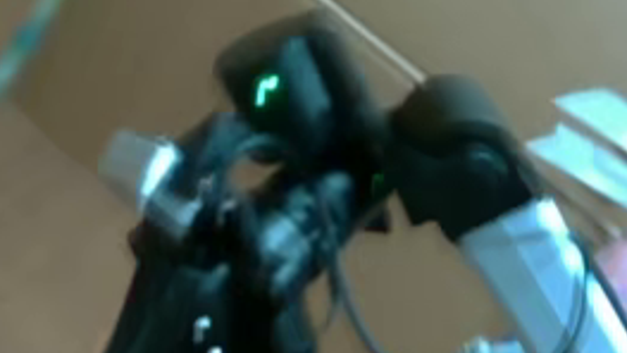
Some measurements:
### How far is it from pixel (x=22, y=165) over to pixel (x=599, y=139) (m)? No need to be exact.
approx. 0.79 m

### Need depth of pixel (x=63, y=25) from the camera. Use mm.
approx. 1135 mm

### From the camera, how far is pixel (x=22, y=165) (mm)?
approx. 1085 mm

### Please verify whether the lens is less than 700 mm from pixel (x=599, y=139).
no

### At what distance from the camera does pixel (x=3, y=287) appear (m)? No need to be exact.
approx. 0.88 m

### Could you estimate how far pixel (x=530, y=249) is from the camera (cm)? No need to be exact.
approx. 44 cm

